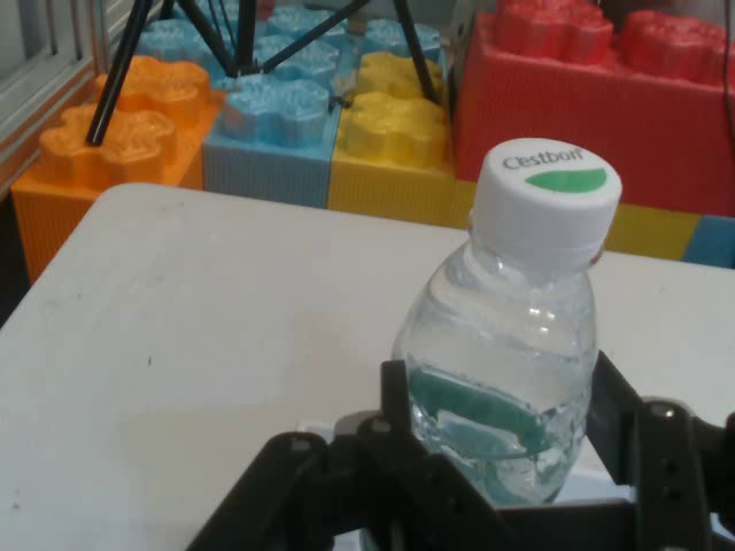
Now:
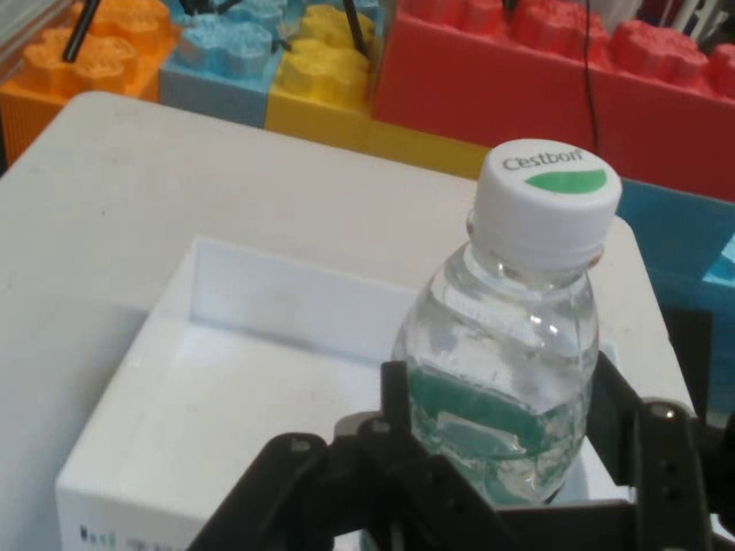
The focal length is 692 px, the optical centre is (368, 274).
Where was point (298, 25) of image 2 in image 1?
[353, 78]
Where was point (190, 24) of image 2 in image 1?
[233, 88]
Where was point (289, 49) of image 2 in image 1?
[349, 107]
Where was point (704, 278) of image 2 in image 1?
out of view
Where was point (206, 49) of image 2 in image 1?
[255, 116]
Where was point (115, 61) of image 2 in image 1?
[150, 139]
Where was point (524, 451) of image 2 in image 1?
moved
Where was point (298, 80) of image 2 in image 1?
[365, 141]
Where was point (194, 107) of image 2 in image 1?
[245, 184]
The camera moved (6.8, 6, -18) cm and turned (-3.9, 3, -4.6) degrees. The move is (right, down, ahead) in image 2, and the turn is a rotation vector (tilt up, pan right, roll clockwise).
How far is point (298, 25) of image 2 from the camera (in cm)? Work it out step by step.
Match in image 1: (353, 78)
Lens distortion: small
With the camera's turn undone = (353, 78) rotated by (3.9, -3, 4.6) degrees = (334, 24)
Parallax in x = 334 - 298 = 36 px
Pixels from centre = 334 - 368 = -34 px
Depth = (focal length · move right - pixels from centre · move ahead) / parallax = (692 · 6.8 - (-34) · (-18)) / 36 = (4705.6 - 612) / 36 = 4093.6 / 36 = 113.7 cm
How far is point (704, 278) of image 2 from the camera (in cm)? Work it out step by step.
Match in image 1: out of view, so can't triangulate
Estimated depth ≈ 116.7 cm
